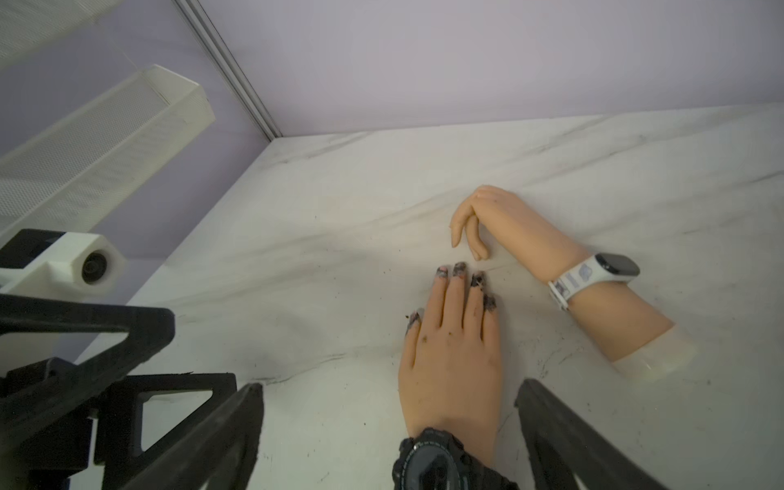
How much left-right adjustment before the fingers are lined up with the white watch at 593,276? It's 141 mm right.
If the end effector travels 50 mm straight along where it's pointed, does it stop short of the white watch at 593,276? Answer yes or no. yes
